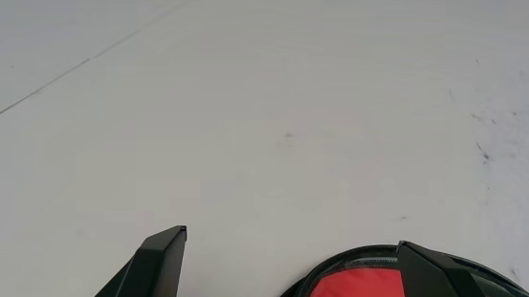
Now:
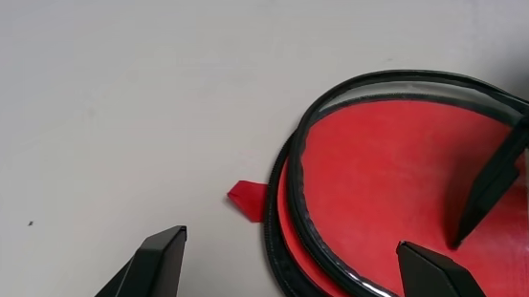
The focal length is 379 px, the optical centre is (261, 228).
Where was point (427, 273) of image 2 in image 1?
on the gripper
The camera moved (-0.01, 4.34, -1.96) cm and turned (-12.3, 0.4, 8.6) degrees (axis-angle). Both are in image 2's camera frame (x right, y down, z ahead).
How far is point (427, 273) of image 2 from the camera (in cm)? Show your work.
In image 1: it moves with the camera, so can't triangulate
Estimated depth ~ 10.6 cm
